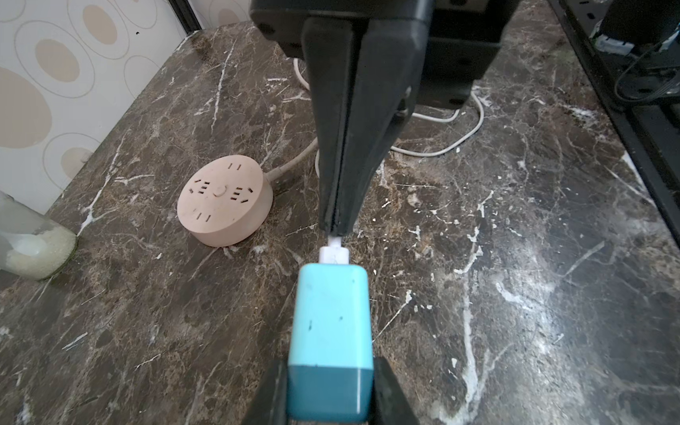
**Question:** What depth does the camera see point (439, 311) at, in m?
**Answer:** Roughly 0.214 m.

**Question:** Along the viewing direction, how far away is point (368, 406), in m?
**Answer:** 0.077 m.

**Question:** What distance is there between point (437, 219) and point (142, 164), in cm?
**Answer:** approx 41.7 cm

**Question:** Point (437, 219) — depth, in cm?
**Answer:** Estimated at 25.8 cm.

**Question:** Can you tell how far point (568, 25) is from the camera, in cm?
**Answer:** It's about 37.0 cm away.

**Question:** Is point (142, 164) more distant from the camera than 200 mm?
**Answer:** yes

